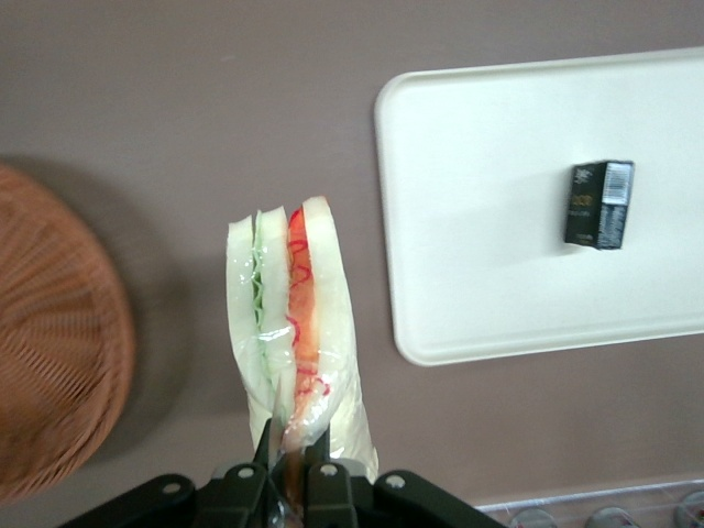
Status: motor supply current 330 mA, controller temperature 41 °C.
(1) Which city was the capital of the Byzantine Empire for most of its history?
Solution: Constantinople was the capital of the Byzantine Empire for most of its history.
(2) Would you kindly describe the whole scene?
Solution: A black gripper at the bottom of the view is positioned at a sandwich in clear wrapping, above a plain greyish-brown surface. To the right is a white tray with a small dark box on it, and part of a reddish-brown wicker basket is visible on the left. A portion of a transparent object appears in the lower right corner.
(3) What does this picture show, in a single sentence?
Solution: The picture shows a black gripper at a wrapped sandwich, with a wicker basket to one side and a white tray holding a small dark box to the other.
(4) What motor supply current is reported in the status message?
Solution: The reported motor supply current is 330 mA.
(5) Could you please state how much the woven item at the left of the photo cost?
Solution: The price of the woven item cannot be determined from the photo.
(6) When you look at this picture and think about how far things are from the camera, which would you say is nearer, the spot at pixel (x=554, y=245) or the sandwich at (x=296, y=330)? Return JSON.
Solution: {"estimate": "sandwich at (x=296, y=330)"}
(7) What is the Euclidean distance between the basket at (x=55, y=352) and the tray at (x=462, y=243) (centimeters)? Return JSON.
Solution: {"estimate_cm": 38.2}
